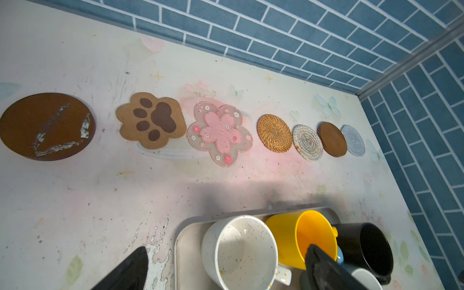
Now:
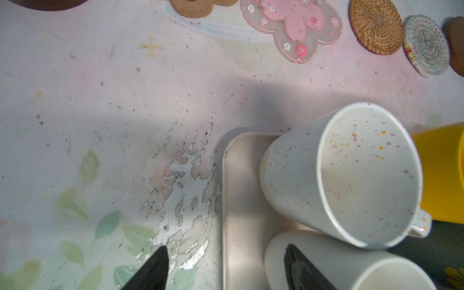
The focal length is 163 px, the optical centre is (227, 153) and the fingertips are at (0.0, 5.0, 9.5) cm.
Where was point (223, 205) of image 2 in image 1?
[175, 281]
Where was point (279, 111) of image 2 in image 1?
[215, 201]
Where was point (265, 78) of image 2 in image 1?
[204, 180]
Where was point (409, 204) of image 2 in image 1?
[273, 267]
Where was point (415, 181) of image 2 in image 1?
[275, 253]
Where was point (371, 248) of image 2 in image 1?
out of view
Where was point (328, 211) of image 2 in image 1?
[222, 284]
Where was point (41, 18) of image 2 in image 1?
[49, 166]
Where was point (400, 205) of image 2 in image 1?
[270, 268]
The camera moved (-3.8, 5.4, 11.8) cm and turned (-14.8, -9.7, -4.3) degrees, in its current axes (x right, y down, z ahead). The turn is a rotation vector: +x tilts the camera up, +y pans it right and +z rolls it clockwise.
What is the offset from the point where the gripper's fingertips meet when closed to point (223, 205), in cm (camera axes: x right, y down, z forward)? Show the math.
In image 1: (175, 281)
Lens distortion: small
Without the rotation = (175, 281) rotated by (14.8, 9.7, 4.3) degrees = (203, 218)
Parallax in x = 203 - 223 = -20 px
Pixels from centre = 203 - 227 = -24 px
Depth = (focal length × move right - pixels from centre × move ahead) / parallax = (163 × (-3.8) - (-24) × 11.8) / (-20) = (-619.4 - (-283.2)) / (-20) = -336.2 / (-20) = 16.8 cm
Right of the camera ≈ -0.4 cm
Down from the camera ≈ 5.0 cm
Offset = (right, down, depth) - fingertips = (-0.4, 5.0, 16.8) - (0.0, 5.0, 9.5) = (-0.4, 0.0, 7.3) cm
Between the fingers? no
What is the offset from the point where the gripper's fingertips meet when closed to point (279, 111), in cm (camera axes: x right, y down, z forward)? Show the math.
In image 1: (215, 201)
Lens distortion: small, but non-square pixels can throw off triangulation
Depth ≈ 20.6 cm
Right of the camera ≈ 6.6 cm
Down from the camera ≈ -5.0 cm
Offset = (right, down, depth) - fingertips = (6.6, -5.0, 20.6) - (0.0, 5.0, 9.5) = (6.6, -10.0, 11.1) cm
Between the fingers? no
